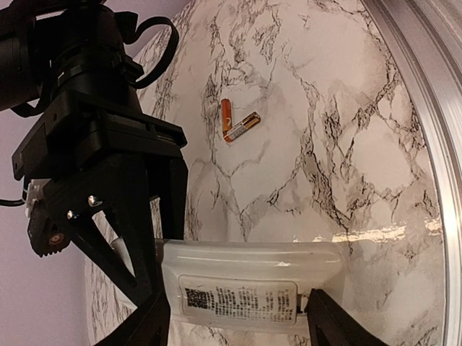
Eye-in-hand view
> Which way is the coppery battery located at 242,126 from the fingertips, left or right, and how far? [inches]
right 0.2 in
> how much further does the gripper need to advance to be level with the coppery battery located at 242,126
[inches]
6.9 in
